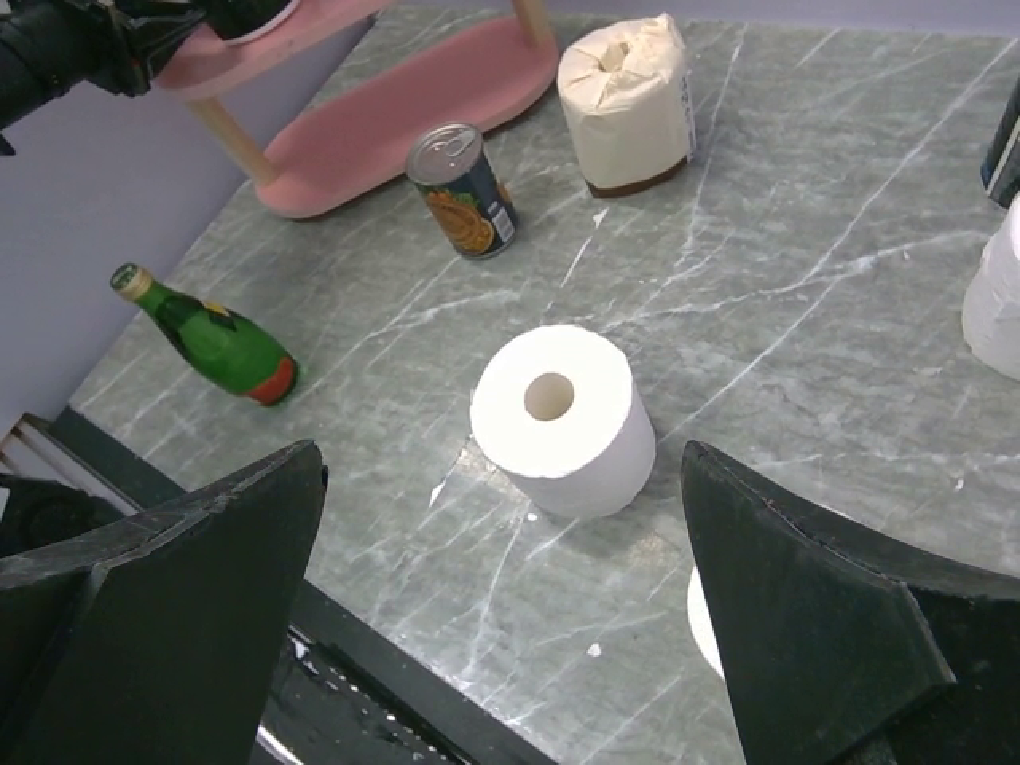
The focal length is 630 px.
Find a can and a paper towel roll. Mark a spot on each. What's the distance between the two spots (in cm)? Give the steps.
Can: at (451, 174), depth ≈ 53.7 cm
Paper towel roll: at (561, 423), depth ≈ 40.2 cm
Difference across the image ≈ 22.1 cm
Depth difference = 53.7 - 40.2 = 13.5 cm
Distance = √(difference across the image² + depth difference²) = √(22.1² + 13.5²) = 25.9 cm
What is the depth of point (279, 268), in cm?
72.0
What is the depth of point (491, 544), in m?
0.487
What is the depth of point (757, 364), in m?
0.487
